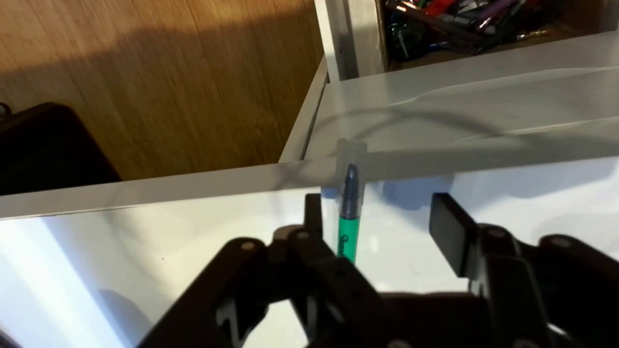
point-to-point distance the surface at (x=75, y=59)–the surface at (x=383, y=313) ... 113.4 cm.
the surface at (x=602, y=188) to the surface at (x=188, y=261) dist ... 23.2 cm.
distance camera to the surface at (x=414, y=230) ... 19.7 cm.
the surface at (x=75, y=59) vs the surface at (x=188, y=261) nearer ... The surface at (x=188, y=261).
more remote of the surface at (x=383, y=313) and the surface at (x=236, y=149) ... The surface at (x=236, y=149).
measured depth of the surface at (x=602, y=188) ... 16.8 cm.
distance from camera to the surface at (x=269, y=227) ... 20.6 cm.
